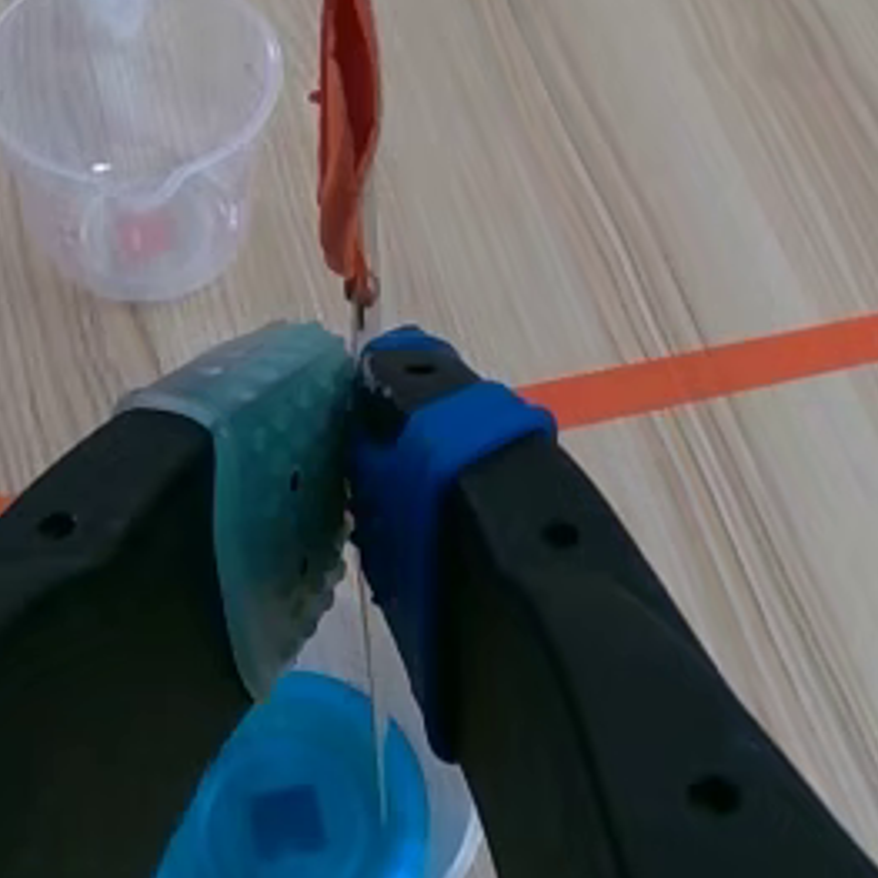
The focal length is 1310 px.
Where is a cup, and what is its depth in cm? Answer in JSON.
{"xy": [128, 75], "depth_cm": 47.1}
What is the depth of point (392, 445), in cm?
10.9
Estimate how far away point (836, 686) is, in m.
0.436
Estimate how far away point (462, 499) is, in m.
0.097
